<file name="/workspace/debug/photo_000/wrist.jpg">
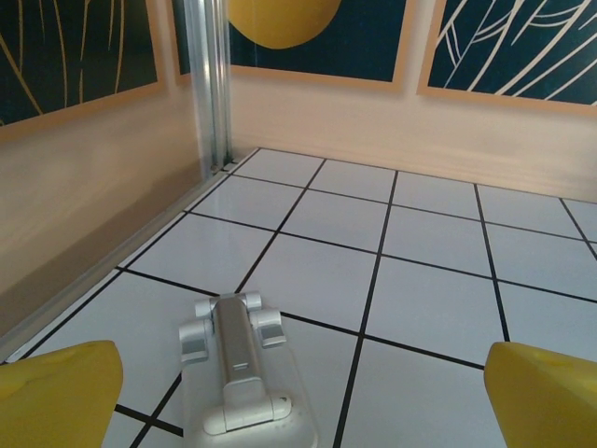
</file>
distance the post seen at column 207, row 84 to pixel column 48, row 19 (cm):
21.2
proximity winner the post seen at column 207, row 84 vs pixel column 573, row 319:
pixel column 573, row 319
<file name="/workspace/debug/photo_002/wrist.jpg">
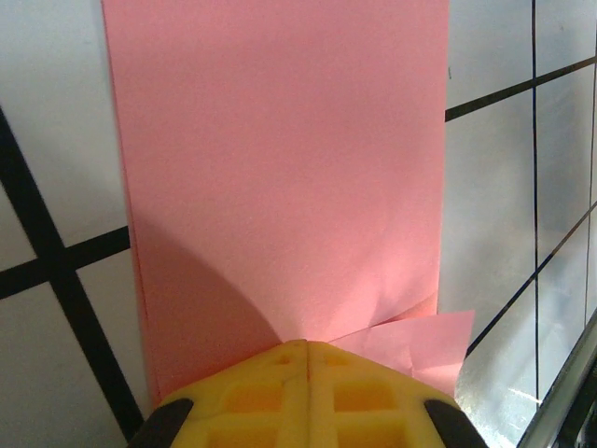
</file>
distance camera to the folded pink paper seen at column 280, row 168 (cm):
8.4
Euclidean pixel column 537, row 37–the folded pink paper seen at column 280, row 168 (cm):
15.8
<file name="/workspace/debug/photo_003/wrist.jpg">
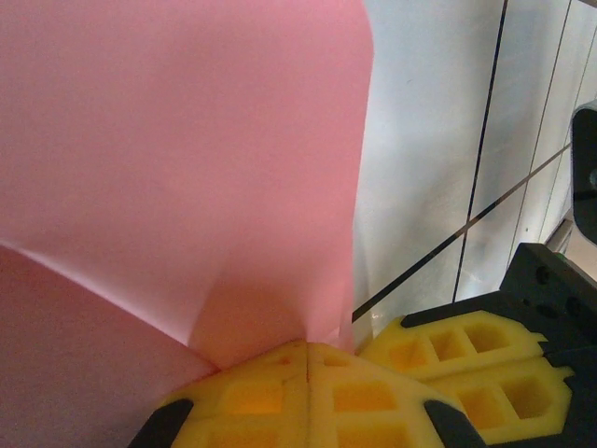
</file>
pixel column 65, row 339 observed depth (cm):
5.1
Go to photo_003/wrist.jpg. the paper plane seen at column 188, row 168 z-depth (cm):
5.8
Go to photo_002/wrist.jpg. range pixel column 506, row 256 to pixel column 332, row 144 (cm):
12.4
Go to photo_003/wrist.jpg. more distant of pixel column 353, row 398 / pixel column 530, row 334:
pixel column 530, row 334
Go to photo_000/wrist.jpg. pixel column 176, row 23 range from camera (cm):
43.2
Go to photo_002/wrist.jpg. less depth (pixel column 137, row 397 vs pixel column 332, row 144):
pixel column 137, row 397
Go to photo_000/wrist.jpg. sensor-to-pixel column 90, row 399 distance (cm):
8.2
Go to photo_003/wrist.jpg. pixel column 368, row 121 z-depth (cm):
9.0
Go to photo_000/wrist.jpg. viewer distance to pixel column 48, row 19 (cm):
29.1
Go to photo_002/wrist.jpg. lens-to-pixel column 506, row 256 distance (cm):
17.2
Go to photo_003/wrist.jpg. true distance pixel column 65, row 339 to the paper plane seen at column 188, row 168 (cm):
3.0
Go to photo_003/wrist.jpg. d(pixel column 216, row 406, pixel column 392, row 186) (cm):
7.4
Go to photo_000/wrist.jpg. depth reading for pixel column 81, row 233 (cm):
35.1
